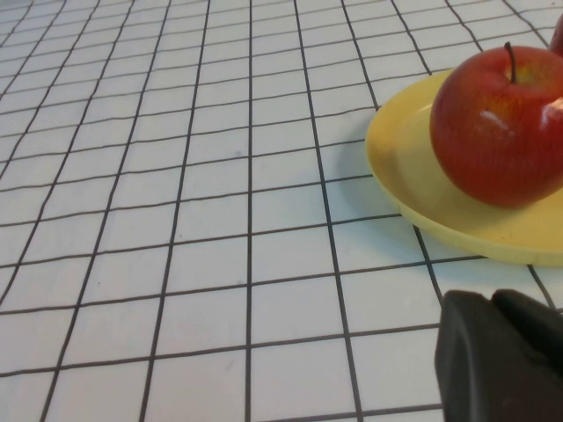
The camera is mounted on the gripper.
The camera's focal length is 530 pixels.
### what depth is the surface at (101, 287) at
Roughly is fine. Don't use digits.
twelve inches

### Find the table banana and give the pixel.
no table banana in view

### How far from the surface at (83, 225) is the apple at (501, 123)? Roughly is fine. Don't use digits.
ten inches

